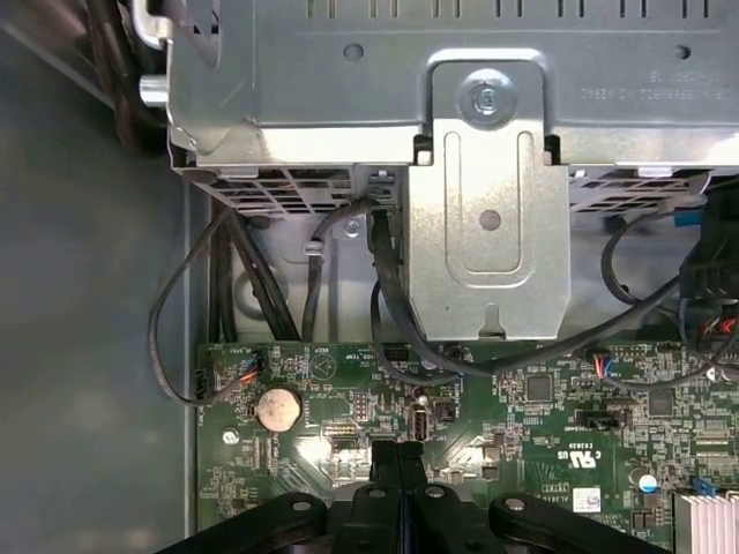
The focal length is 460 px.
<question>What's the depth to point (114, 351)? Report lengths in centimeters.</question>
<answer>15</answer>
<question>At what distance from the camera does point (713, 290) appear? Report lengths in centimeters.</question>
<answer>16</answer>
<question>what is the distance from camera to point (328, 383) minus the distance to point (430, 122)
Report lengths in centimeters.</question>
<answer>8</answer>
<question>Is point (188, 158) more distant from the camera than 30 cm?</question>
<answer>no</answer>
